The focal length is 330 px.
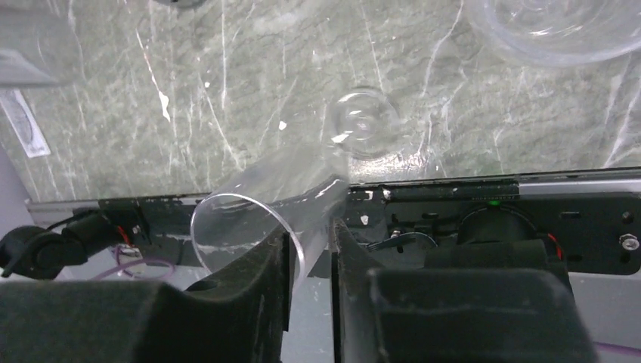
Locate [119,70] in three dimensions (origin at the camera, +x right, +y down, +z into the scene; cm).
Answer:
(-27.5, -14.5, 43.2)

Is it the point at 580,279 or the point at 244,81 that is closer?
the point at 580,279

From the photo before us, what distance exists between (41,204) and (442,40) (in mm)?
817

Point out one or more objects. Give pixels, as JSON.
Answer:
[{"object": "barely visible clear wine glass", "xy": [287, 182]}]

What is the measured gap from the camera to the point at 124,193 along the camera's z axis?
536mm

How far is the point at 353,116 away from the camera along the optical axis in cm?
31.8

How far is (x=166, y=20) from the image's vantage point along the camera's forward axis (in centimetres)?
36.9

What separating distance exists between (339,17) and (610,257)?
30.3 centimetres

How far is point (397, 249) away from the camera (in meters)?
0.344

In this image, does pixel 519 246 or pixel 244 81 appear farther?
pixel 244 81

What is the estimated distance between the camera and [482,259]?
0.617ft

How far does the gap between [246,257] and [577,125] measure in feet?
0.883

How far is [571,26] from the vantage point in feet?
0.740

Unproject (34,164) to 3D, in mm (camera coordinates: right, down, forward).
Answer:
(-567, -30, 629)

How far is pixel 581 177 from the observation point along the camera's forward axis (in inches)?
10.08

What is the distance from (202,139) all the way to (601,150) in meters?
0.403

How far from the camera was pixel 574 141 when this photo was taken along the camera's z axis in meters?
0.251

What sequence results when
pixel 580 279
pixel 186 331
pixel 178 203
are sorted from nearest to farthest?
pixel 186 331
pixel 580 279
pixel 178 203
